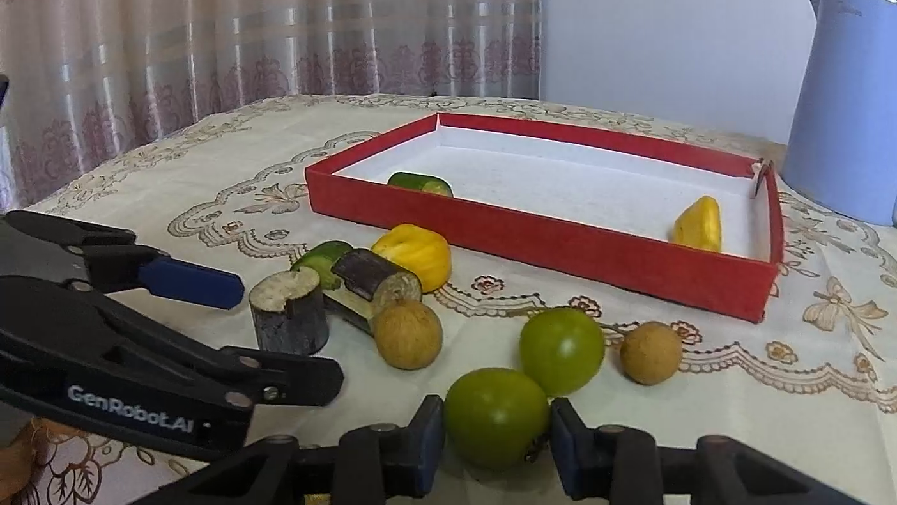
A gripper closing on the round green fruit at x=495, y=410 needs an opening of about 3cm.
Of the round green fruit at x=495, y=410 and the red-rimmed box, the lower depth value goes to the round green fruit.
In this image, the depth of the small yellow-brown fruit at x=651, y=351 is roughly 18cm.
